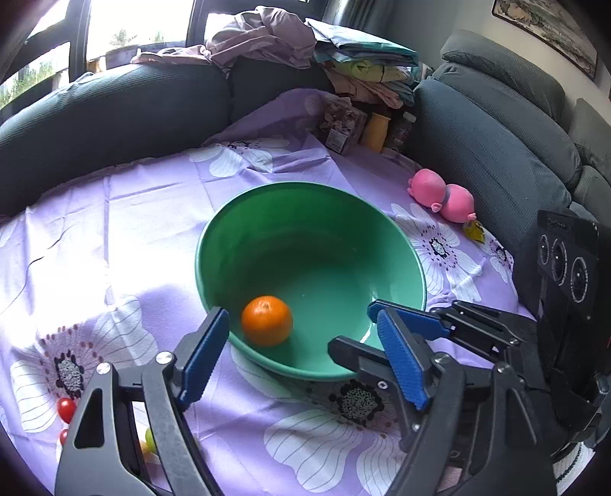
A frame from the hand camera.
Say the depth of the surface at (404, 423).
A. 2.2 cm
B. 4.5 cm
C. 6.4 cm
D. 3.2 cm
C
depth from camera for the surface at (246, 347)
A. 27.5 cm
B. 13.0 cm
B
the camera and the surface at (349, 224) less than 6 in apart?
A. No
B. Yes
A
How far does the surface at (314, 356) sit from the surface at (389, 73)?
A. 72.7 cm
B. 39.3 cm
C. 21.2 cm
A
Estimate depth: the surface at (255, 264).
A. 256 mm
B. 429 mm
A
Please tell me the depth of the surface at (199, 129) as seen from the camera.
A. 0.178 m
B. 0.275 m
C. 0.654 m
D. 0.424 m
D
